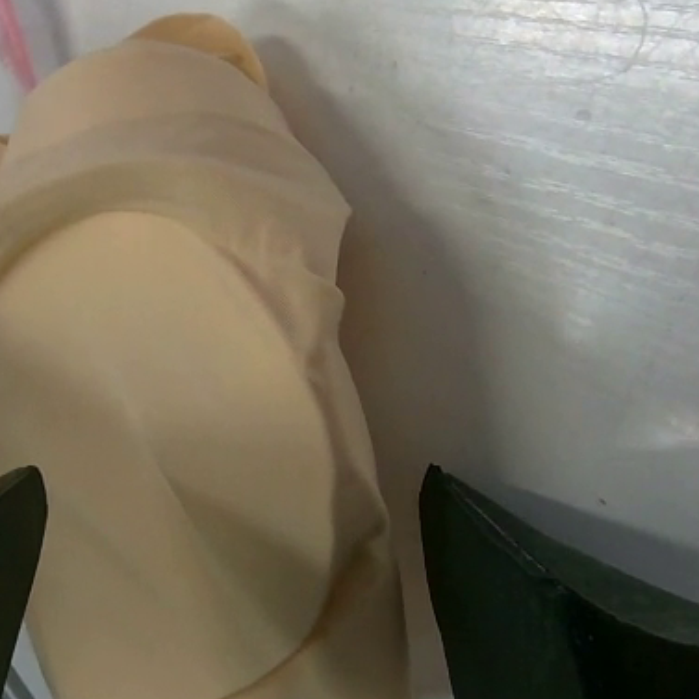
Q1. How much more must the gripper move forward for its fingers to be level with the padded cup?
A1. 7 mm

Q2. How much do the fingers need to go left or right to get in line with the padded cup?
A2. Left 15 mm

